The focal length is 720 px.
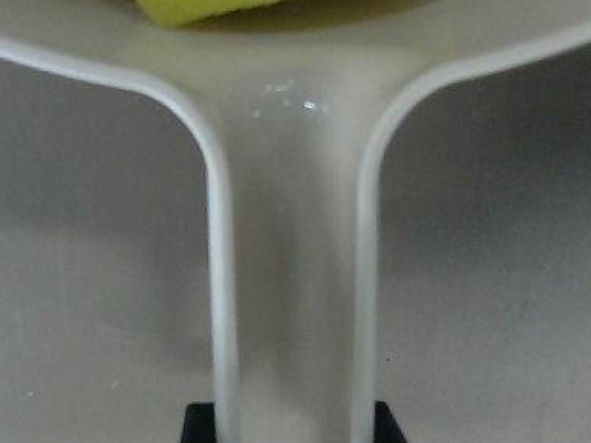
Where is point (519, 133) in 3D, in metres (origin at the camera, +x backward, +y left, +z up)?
(-0.199, -0.059, 0.023)

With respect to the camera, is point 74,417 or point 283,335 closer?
point 283,335

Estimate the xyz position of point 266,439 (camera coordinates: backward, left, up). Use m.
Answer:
(-0.152, 0.006, -0.046)

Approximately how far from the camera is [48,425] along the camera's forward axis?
0.742ft

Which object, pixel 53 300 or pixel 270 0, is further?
pixel 53 300

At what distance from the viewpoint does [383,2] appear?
168mm

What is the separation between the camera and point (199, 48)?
150 mm

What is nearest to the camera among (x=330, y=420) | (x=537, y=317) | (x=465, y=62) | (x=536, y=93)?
(x=465, y=62)

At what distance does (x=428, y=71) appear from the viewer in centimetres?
12.5

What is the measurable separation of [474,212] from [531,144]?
23 millimetres

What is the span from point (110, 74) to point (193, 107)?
0.051 ft

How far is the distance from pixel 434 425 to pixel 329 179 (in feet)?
0.395

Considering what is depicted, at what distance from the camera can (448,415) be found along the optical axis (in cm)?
23.3

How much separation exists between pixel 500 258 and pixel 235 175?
9.9 centimetres

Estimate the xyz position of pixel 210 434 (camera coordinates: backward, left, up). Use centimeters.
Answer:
(-13.5, 1.6, -4.1)

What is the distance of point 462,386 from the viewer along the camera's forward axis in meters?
0.229

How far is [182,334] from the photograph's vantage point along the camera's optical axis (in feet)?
0.709

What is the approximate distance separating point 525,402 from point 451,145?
9.0 centimetres

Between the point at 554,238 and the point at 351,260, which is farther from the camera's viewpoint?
the point at 554,238

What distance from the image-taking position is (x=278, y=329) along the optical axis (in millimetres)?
154

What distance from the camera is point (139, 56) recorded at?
14.1cm

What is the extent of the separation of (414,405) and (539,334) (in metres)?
0.044

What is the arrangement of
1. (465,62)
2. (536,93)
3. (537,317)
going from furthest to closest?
1. (537,317)
2. (536,93)
3. (465,62)
